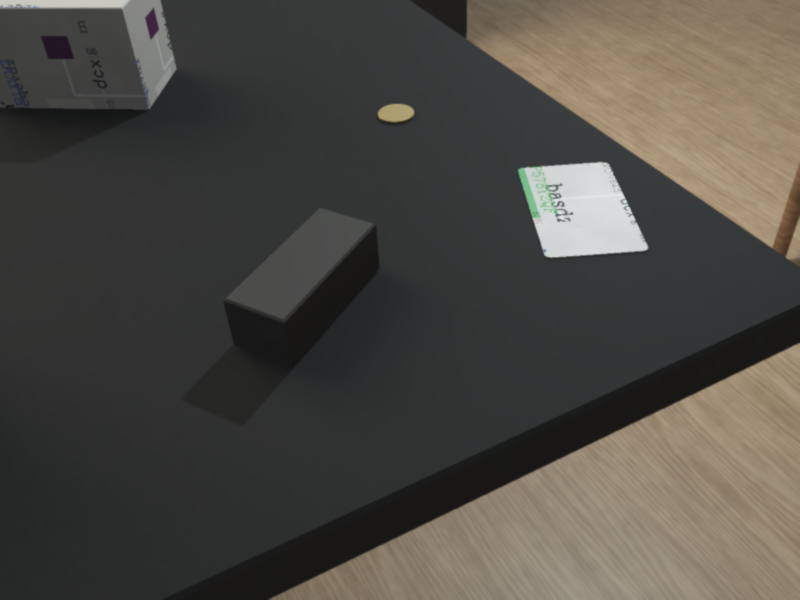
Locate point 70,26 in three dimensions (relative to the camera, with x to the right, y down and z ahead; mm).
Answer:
(-212, -176, 536)

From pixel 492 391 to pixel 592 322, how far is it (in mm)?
66

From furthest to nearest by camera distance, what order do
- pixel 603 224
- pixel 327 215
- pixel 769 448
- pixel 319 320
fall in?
pixel 769 448 > pixel 603 224 > pixel 327 215 > pixel 319 320

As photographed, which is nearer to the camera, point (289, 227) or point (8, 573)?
point (8, 573)

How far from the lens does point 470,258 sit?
0.434 meters

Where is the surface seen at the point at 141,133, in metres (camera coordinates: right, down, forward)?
(-0.170, -0.109, 0.547)

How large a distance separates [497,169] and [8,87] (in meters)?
0.341

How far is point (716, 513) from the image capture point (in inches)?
47.12

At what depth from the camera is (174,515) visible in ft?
1.056

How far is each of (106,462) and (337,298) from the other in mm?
126

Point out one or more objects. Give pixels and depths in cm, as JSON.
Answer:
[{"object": "card", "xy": [580, 211], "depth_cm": 46.0}]

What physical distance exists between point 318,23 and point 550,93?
5.231 ft

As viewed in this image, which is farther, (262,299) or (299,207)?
(299,207)

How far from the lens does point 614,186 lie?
0.476m

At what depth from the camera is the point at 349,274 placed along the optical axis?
1.317 feet

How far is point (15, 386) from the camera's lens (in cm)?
37.8

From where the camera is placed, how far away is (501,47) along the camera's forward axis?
238.4 cm

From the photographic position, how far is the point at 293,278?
0.381 meters
